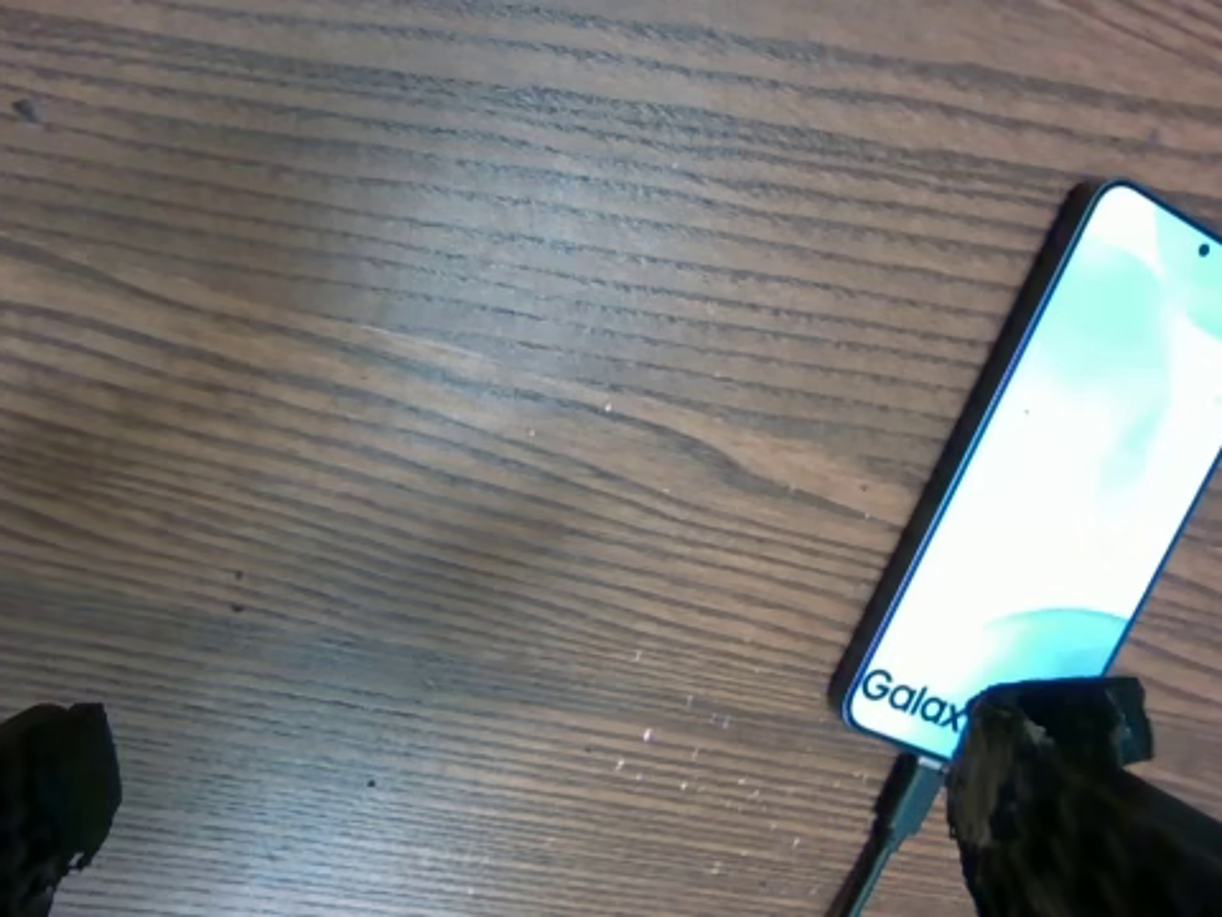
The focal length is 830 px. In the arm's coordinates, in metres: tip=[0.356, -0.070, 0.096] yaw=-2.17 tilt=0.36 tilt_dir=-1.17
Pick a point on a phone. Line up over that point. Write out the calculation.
Phone: at (1141, 340)
Going straight down, the gripper lands at: (403, 535)
Error right in the picture ≈ 0.194 m
Error up in the picture ≈ 0.048 m
Picture right, in the arm's axes = (cos(yaw), sin(yaw)) = (cos(-2.17), sin(-2.17)) = (-0.564, -0.826)
Picture up, in the arm's axes = (-sin(yaw), cos(yaw)) = (0.826, -0.564)
Move = error right × picture right + error up × picture up = 0.194 × (-0.564, -0.826) + 0.048 × (0.826, -0.564) = (-0.070, -0.187) m
New position = tip + move = (0.356, -0.070) + (-0.070, -0.187) = (0.286, -0.257) m
Length of the move = √((-0.070)² + (-0.187)²) = 0.200 m
Already lined up (within 0.02 m)? 0.200 ≥ 0.02, so no
